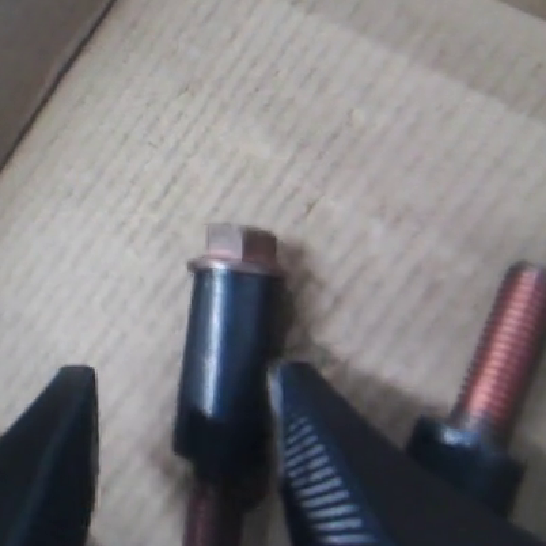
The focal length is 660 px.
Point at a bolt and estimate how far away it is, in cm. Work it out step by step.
Position in the image: (518, 326)
Opposite edges: (478, 432), (541, 266)
Apparent size = sqrt((541 - 478)^2 + (432 - 266)^2) = 178 px
Physical size: about 3.0 cm
Distance = focal length * physical size / apparent size = 660 * 3.0 / 178 = 11.1 cm
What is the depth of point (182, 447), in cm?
12.0
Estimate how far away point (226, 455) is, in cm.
11.6
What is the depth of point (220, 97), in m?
0.150
